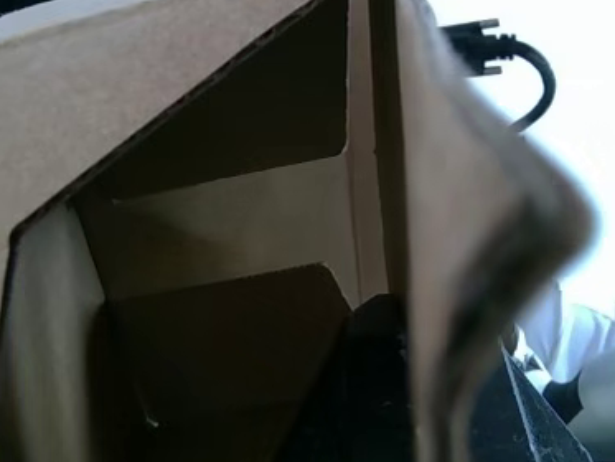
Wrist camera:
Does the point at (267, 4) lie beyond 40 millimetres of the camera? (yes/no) Yes
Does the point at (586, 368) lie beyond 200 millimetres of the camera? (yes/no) Yes
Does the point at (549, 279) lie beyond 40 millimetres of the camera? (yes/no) Yes
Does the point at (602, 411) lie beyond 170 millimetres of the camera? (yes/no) Yes
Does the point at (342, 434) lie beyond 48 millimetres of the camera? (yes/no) Yes
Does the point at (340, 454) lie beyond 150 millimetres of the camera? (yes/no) No
